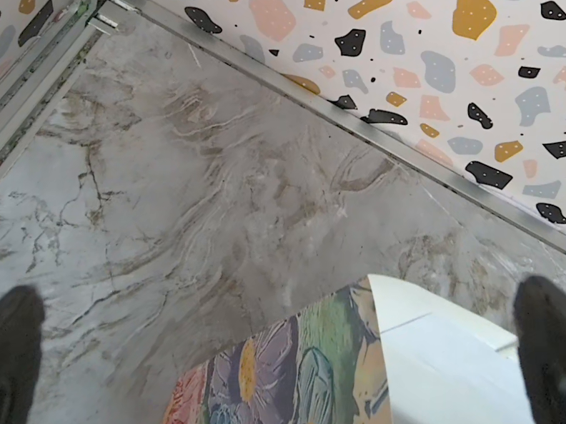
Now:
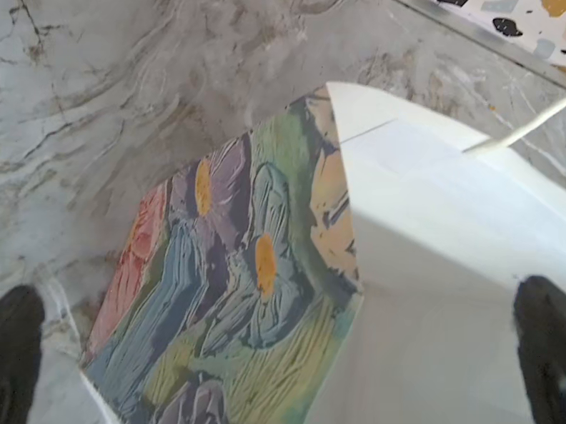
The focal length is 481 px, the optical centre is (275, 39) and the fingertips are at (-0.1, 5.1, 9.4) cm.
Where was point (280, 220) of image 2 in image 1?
[324, 407]
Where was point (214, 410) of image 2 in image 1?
out of view
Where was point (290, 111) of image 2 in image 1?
[336, 298]
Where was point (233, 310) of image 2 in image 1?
out of view
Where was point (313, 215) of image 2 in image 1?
[356, 404]
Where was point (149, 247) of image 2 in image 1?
out of view
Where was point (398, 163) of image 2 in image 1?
[435, 358]
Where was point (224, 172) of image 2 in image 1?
[270, 354]
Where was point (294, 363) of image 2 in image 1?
out of view
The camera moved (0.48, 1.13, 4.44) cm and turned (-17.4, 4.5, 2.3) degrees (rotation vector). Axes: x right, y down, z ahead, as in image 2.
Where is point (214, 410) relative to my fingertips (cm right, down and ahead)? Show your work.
In image 1: out of view, so can't triangulate
Depth by eye ≈ 14.3 cm
Right of the camera ≈ -1.8 cm
Down from the camera ≈ 10.3 cm
From the fingertips = (right, down, depth) − fingertips = (-1.8, 10.3, 14.3) − (-0.1, 5.1, 9.4) = (-1.7, 5.2, 4.9) cm
Between the fingers? no
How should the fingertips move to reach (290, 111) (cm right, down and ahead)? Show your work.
In image 1: (336, 298)
Lens distortion: small, but non-square pixels can throw off triangulation
Depth by eye ≈ 16.8 cm
Right of the camera ≈ 0.5 cm
Down from the camera ≈ 2.3 cm
From the fingertips = (right, down, depth) − fingertips = (0.5, 2.3, 16.8) − (-0.1, 5.1, 9.4) = (0.6, -2.8, 7.4) cm
Between the fingers? no
